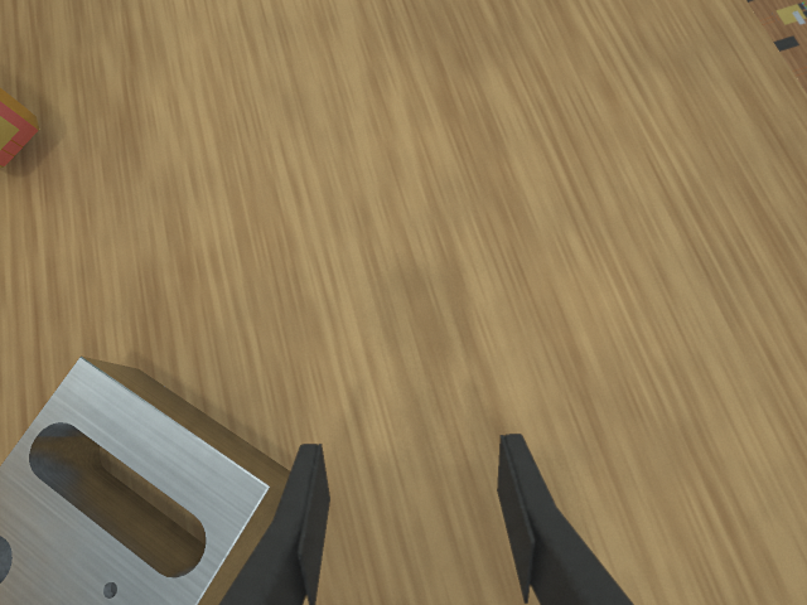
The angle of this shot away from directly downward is 16°.
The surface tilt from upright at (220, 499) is 90°.
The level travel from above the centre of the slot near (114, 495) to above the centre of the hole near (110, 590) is 3 centimetres.
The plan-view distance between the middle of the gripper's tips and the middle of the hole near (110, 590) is 12 centimetres.
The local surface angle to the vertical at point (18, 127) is 22°.
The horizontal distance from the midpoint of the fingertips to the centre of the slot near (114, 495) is 11 centimetres.
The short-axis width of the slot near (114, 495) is 2 centimetres.
